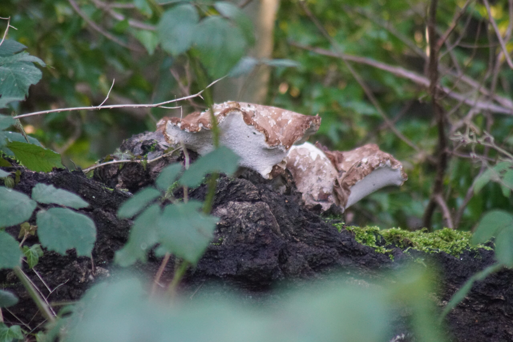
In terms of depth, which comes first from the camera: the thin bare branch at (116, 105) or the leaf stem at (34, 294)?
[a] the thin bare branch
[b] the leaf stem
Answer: b
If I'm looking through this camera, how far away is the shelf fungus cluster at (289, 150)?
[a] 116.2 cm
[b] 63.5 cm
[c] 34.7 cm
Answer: b
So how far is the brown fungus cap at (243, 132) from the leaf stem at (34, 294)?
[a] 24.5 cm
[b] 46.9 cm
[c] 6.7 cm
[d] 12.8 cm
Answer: a
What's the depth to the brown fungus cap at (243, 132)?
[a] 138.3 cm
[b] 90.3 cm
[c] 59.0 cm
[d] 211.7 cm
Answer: c
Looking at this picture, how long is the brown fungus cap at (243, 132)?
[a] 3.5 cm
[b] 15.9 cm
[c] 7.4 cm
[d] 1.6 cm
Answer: b
